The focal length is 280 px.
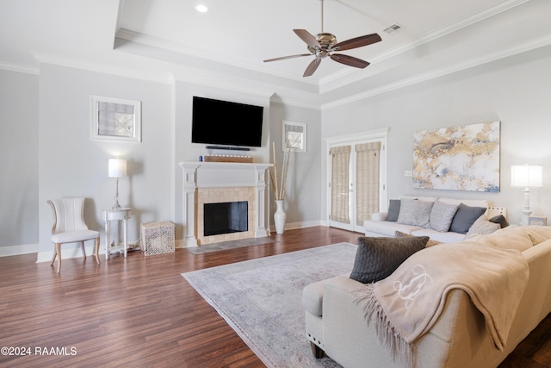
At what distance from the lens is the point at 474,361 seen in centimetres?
145

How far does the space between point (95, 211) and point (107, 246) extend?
65 cm

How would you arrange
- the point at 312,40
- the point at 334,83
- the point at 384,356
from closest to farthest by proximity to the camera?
the point at 384,356 < the point at 312,40 < the point at 334,83

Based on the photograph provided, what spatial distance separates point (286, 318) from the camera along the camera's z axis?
2.53m

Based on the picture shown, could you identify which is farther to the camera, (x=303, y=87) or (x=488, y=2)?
(x=303, y=87)

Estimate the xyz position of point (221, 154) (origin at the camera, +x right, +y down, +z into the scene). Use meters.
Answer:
(-1.06, -0.57, 5.53)

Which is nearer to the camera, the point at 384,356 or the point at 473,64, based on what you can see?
the point at 384,356

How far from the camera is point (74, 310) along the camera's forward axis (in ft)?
8.73

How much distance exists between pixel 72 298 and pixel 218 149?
331 centimetres

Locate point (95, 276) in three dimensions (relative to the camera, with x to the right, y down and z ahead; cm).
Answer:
(-228, 117, 357)

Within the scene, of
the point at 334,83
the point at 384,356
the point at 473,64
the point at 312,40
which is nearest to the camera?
the point at 384,356

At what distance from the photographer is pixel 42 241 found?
420 centimetres

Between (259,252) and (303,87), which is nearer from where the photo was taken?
(259,252)

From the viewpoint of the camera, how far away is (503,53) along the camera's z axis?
152 inches

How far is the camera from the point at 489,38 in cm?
350

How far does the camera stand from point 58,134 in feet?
14.2

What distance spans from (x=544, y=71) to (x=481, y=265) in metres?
3.99

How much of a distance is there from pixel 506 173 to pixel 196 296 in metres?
4.61

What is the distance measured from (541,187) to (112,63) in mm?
6502

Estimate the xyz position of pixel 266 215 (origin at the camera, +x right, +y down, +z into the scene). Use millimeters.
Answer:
(-196, 690, 6105)

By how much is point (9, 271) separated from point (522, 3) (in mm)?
6932

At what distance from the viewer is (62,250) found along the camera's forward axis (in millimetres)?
4305

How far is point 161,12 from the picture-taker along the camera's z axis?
3.41 m
